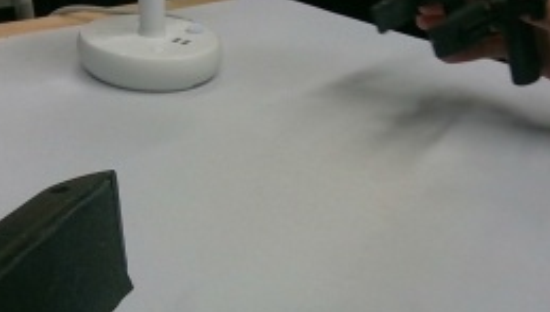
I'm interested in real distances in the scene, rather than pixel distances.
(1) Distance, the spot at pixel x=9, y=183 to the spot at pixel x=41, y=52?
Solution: About 21 cm.
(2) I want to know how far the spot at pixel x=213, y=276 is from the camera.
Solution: About 22 cm.
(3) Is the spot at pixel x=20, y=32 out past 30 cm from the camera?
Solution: Yep.
